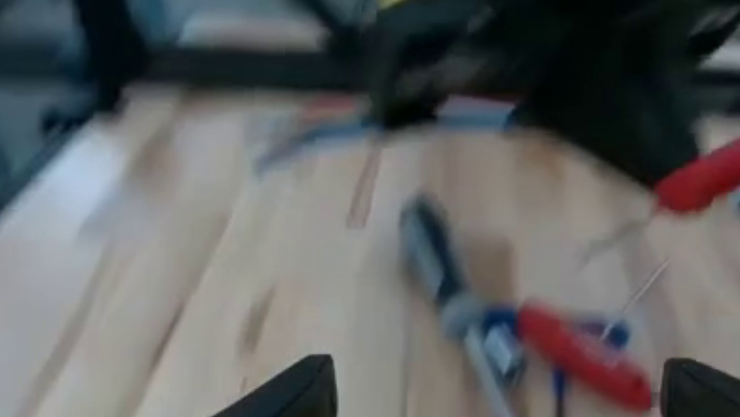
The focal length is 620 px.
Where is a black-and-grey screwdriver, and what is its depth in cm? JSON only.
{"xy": [489, 345], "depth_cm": 30.2}
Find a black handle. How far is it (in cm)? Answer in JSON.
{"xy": [434, 265], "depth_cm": 33.5}
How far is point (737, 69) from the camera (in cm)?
57.7
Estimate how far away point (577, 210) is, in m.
0.415
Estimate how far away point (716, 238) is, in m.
0.397
